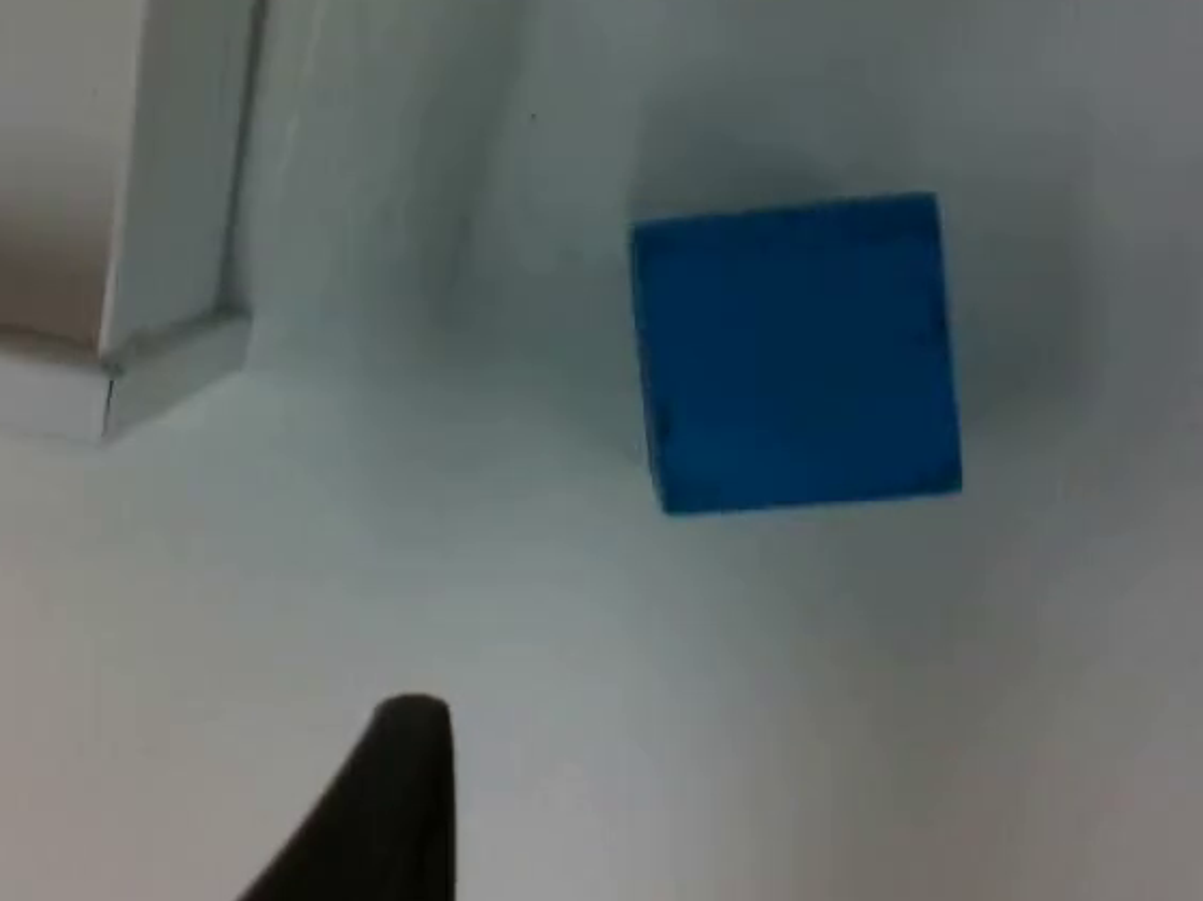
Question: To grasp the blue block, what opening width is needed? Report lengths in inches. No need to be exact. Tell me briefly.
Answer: Best guess: 2 inches.

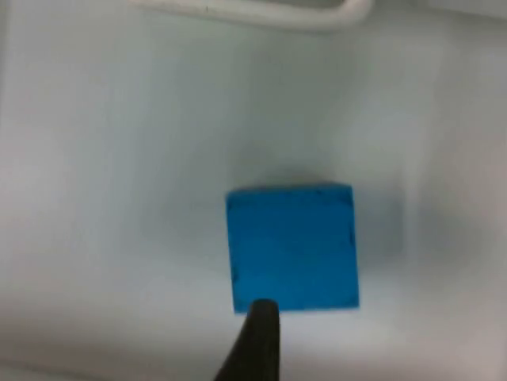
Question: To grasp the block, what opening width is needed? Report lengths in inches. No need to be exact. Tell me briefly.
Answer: Best guess: 2 inches.

